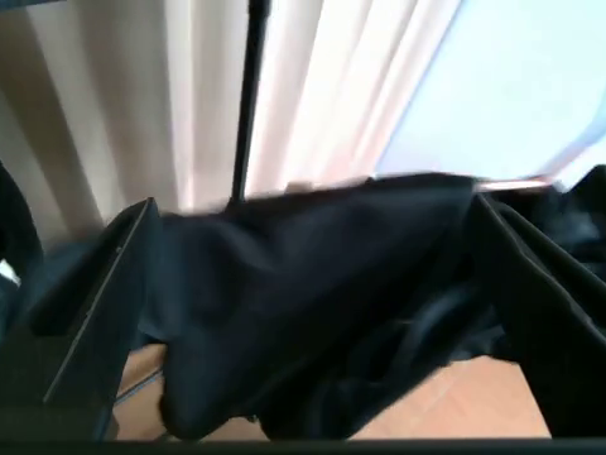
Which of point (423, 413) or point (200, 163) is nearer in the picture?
point (200, 163)

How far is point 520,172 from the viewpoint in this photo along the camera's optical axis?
1322 mm

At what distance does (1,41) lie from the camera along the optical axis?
0.450 metres

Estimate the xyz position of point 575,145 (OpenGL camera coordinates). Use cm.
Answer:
(75.8, 22.8, -117.0)

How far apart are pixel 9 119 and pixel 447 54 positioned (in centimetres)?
124.3

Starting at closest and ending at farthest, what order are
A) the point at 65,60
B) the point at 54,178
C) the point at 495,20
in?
the point at 65,60 → the point at 54,178 → the point at 495,20

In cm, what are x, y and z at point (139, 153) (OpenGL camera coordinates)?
(-30.0, 13.5, -73.7)

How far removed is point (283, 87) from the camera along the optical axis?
3.011 feet

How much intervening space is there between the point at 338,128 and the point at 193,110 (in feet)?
2.084

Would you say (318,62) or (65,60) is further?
(318,62)

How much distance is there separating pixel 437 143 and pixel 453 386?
849mm

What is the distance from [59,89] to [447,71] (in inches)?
46.76

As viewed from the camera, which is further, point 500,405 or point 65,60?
point 500,405

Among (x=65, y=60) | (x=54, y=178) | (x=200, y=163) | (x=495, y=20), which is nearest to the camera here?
(x=65, y=60)

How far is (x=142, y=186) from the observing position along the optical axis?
817 mm

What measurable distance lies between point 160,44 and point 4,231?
0.357 metres

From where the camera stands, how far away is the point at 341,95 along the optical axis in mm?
1159

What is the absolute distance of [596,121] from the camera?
1105 millimetres

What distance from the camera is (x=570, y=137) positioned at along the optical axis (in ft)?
3.842

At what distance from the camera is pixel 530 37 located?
3.721ft

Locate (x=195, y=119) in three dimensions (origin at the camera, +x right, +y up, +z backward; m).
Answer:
(-0.211, 0.210, -0.789)

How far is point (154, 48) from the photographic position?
59.1 centimetres

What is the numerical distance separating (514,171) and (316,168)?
2.096 feet
